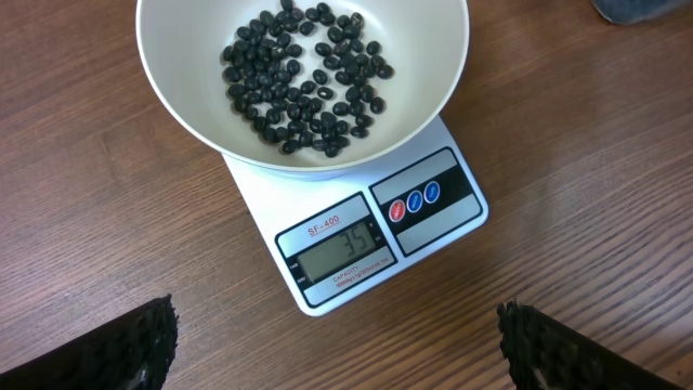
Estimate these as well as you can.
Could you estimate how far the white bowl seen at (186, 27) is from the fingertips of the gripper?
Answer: ~19.6 centimetres
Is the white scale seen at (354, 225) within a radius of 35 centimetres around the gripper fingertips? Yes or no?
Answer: yes
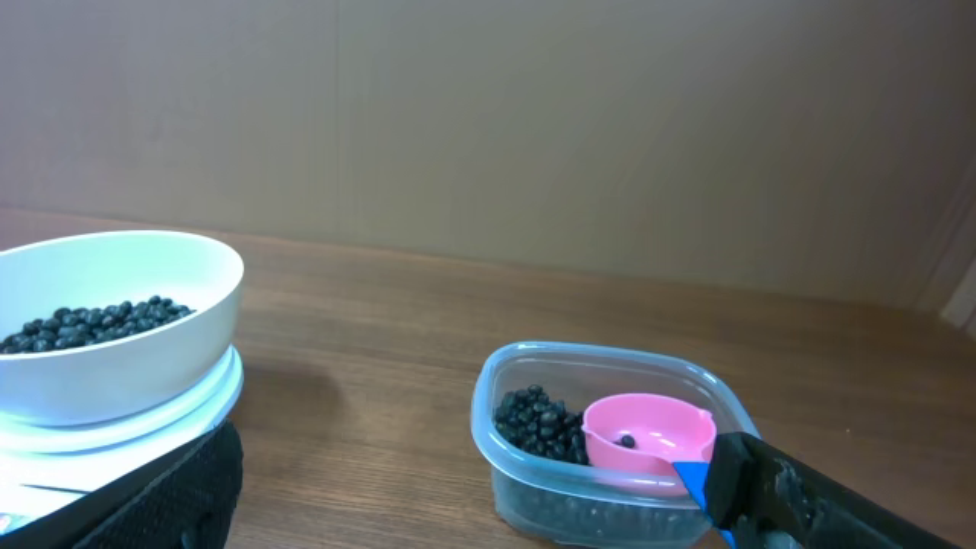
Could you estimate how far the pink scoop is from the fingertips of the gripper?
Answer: ~25.8 centimetres
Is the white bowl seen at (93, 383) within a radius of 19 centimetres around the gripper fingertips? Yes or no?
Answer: no
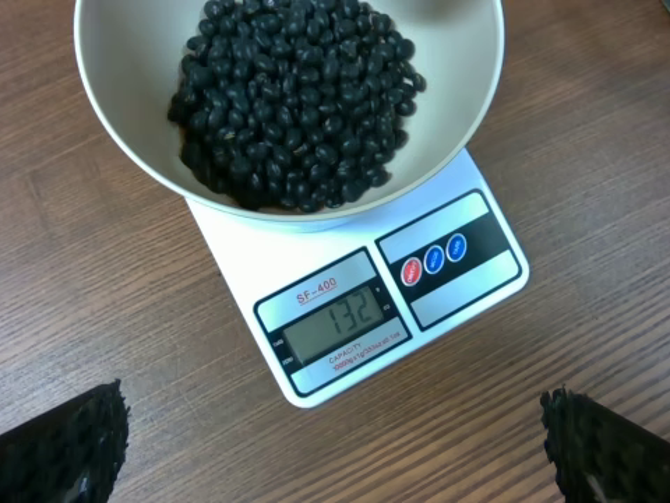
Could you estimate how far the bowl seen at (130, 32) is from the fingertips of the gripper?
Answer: ~19.5 centimetres
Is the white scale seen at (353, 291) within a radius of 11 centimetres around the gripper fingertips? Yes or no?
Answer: no
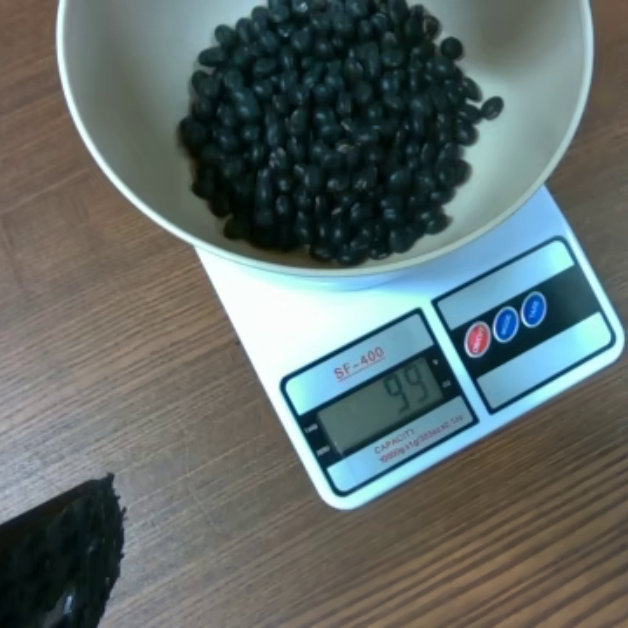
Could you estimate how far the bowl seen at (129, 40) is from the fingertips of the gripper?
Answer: ~19.5 centimetres
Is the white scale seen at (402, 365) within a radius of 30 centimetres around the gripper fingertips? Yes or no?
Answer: yes
